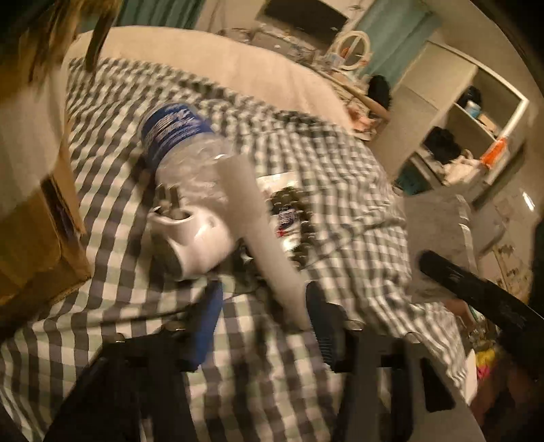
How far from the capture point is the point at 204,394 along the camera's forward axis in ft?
0.286

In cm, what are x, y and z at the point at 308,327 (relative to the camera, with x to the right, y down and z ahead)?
(3.1, 6.5, 13.2)

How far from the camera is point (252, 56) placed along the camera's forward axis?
31.5 centimetres

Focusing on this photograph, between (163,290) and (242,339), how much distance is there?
0.186ft

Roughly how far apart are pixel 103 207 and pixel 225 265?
0.098 m

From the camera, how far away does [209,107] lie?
226 millimetres

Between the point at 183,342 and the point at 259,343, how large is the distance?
0.214 ft

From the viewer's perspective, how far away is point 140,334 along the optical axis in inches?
3.58

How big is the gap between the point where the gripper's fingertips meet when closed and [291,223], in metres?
0.064

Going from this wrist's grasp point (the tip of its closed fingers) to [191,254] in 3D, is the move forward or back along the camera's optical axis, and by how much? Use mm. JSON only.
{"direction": "back", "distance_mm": 31}

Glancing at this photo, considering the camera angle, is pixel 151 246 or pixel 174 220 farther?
pixel 151 246

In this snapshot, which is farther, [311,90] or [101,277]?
[311,90]

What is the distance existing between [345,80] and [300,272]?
2181 mm

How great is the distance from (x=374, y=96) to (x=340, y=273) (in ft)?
7.928

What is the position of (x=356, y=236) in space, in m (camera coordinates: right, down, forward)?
(0.096, 0.004, 0.205)

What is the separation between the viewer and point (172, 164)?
12.0 cm

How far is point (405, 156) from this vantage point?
175.5cm

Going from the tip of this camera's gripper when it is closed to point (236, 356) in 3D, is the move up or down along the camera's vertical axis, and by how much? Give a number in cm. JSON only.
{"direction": "down", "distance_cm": 3.9}

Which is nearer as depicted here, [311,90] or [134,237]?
[134,237]

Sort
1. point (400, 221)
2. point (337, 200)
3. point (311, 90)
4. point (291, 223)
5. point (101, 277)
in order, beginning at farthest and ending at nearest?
1. point (311, 90)
2. point (400, 221)
3. point (337, 200)
4. point (291, 223)
5. point (101, 277)

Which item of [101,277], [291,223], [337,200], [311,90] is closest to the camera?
[101,277]

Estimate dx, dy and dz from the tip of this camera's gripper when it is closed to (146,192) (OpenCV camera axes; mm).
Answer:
(-88, -65, 7)

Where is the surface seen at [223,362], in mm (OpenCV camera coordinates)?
(-23, 75, 104)

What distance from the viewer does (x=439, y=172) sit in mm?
1416

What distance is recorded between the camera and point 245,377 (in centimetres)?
10.4

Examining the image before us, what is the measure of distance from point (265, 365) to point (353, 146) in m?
0.304

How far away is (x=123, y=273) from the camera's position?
0.337ft
